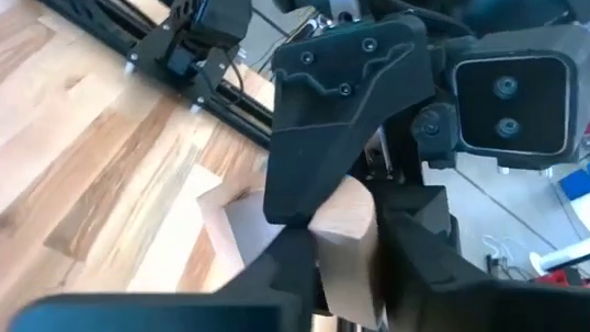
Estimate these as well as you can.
Question: Distance of the spot at pixel 129,189 from the lens?
A: 0.289 m B: 0.196 m C: 0.425 m D: 0.625 m
Answer: C

Question: Work out how much farther the spot at pixel 562,213 lies from the camera than the spot at pixel 362,309 does.
A: 7.877 m B: 3.892 m
Answer: B

Question: How far is the spot at pixel 454,263 from where the picture was taken?
A: 0.070 m B: 0.026 m C: 0.115 m D: 0.043 m
Answer: A

Question: What margin of depth does the spot at pixel 0,81 have over the spot at pixel 341,146?
A: 0.294 m B: 0.611 m C: 1.274 m D: 2.653 m
Answer: A

Question: Give me the direct distance from the spot at pixel 129,189 to the spot at pixel 0,81.
A: 0.416 m B: 0.185 m C: 0.624 m D: 0.277 m
Answer: B

Question: If I drew a straight line from the spot at pixel 362,309 to the spot at pixel 285,139, how long would it be?
A: 0.266 m B: 0.025 m C: 0.121 m D: 0.055 m
Answer: D

